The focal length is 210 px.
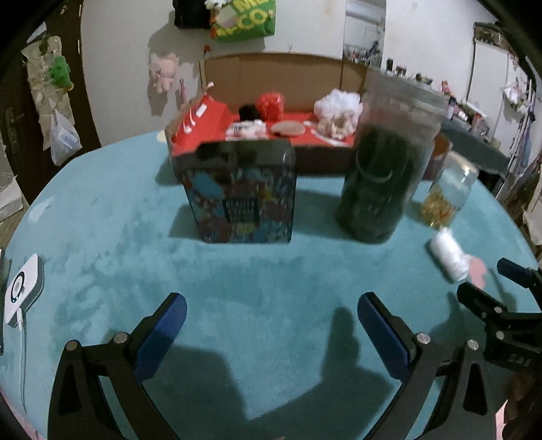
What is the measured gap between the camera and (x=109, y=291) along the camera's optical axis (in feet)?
0.390

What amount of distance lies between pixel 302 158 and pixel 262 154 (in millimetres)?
95

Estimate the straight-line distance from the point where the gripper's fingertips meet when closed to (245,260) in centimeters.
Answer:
2.9

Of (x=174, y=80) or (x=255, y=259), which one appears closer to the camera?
(x=255, y=259)

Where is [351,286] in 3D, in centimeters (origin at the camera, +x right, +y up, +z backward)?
(5.4, -3.5, -13.1)

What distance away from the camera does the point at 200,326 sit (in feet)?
0.363

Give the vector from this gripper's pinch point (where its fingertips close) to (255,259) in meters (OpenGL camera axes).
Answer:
(-0.011, 0.017, -0.015)

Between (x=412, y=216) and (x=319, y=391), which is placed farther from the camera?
(x=412, y=216)

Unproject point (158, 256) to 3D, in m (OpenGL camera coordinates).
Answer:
(-0.088, -0.017, -0.144)

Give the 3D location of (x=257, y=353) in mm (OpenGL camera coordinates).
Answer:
(-7, -66, -102)

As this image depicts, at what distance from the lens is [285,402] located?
0.082 meters

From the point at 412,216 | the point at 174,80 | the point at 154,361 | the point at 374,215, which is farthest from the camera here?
the point at 174,80

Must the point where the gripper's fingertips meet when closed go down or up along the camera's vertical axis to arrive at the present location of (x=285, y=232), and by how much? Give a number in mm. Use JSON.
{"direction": "up", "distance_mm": 36}

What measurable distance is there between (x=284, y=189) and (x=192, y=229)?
0.089 m

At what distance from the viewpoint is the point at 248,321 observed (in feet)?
0.377

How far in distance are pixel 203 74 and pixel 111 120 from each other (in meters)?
1.338

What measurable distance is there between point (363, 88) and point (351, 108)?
13.2 cm

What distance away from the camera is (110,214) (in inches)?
6.98

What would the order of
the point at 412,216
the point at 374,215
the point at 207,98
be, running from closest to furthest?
the point at 374,215 < the point at 412,216 < the point at 207,98

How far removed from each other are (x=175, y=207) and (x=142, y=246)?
5.1 cm

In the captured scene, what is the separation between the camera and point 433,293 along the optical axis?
0.122 m

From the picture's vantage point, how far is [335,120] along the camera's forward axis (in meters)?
0.290

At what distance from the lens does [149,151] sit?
283mm

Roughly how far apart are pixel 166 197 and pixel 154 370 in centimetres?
17.2

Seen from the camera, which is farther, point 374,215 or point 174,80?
point 174,80

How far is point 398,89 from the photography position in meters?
0.075

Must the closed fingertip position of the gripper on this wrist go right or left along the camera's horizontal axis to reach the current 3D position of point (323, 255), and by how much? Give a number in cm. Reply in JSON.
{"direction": "right", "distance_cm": 3.8}
